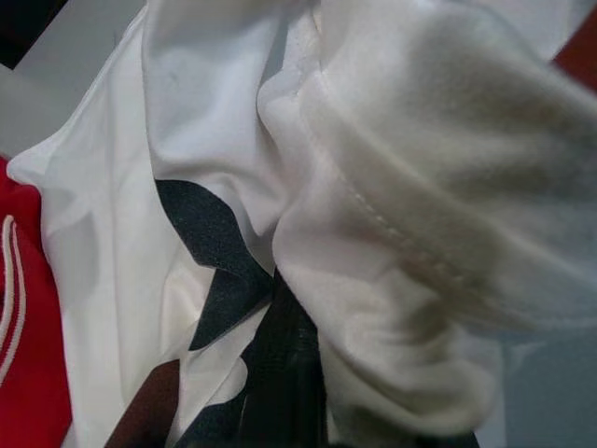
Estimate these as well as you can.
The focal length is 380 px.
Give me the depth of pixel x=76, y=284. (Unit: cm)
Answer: 20.9 cm
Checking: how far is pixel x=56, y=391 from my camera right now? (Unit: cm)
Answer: 17.9 cm
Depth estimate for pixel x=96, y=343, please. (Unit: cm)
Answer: 17.9 cm
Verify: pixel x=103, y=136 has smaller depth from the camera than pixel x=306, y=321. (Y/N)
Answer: N
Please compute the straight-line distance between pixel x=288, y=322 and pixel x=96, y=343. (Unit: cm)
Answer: 15.4 cm
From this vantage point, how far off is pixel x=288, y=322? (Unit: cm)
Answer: 6.4 cm
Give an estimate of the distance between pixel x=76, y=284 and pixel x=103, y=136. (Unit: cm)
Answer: 11.1 cm
